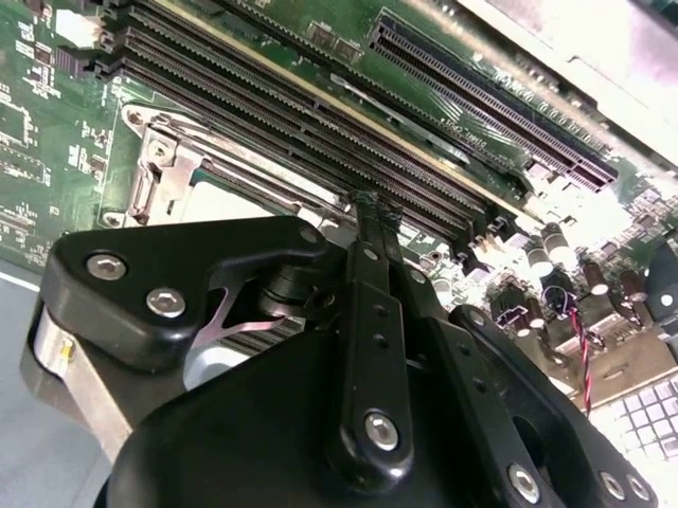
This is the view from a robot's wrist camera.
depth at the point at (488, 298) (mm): 189
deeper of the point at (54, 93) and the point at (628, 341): point at (628, 341)
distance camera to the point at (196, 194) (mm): 158
